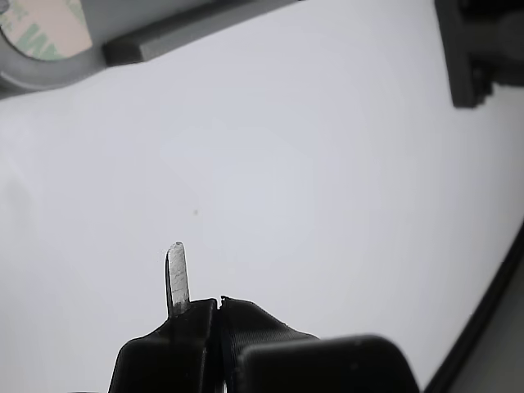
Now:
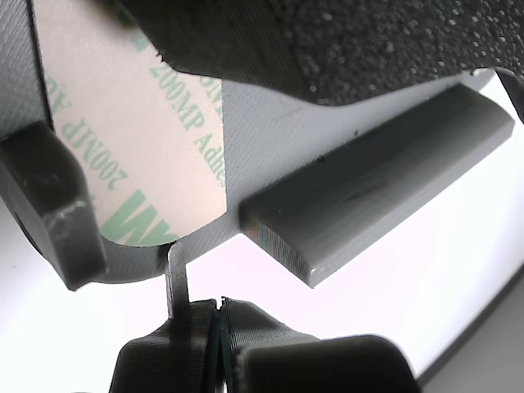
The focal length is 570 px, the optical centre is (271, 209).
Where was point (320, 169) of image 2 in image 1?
[150, 25]
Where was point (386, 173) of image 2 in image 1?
[191, 14]
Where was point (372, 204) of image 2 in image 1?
[178, 22]
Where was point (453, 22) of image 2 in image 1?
out of view
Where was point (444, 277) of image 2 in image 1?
[403, 245]
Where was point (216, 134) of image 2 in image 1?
out of view
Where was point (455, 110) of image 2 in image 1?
out of view
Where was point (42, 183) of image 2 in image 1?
out of view
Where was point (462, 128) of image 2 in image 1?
out of view
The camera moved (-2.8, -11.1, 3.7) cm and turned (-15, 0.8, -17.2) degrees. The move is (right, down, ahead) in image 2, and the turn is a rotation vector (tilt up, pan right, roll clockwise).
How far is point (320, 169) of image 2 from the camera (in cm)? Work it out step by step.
In image 1: (150, 25)
Lens distortion: too large to triangulate
Depth ~ 12.3 cm
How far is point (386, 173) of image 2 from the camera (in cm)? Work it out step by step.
In image 1: (191, 14)
Lens distortion: too large to triangulate
Depth ~ 12.4 cm
